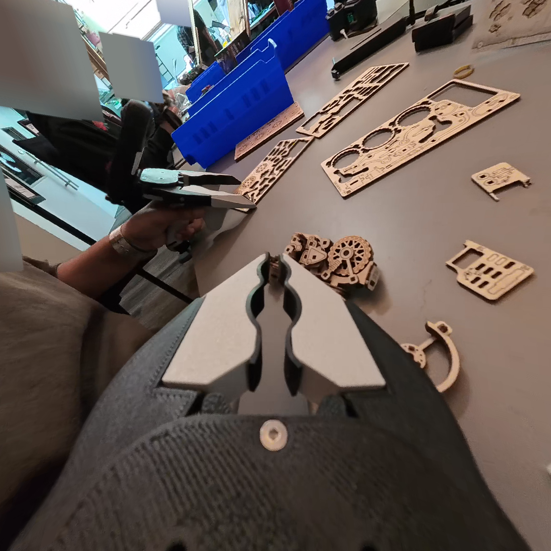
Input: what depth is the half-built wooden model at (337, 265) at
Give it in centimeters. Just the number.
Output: 17.8
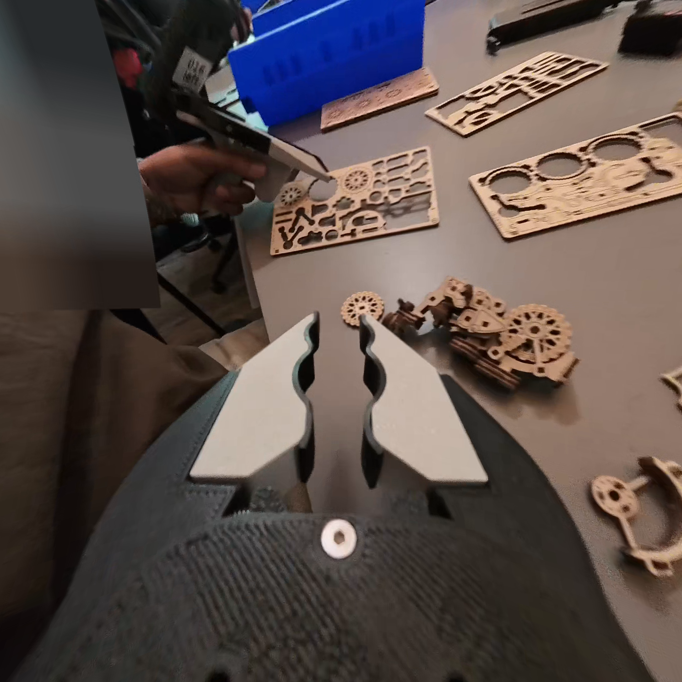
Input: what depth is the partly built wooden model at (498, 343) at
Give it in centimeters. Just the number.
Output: 16.4
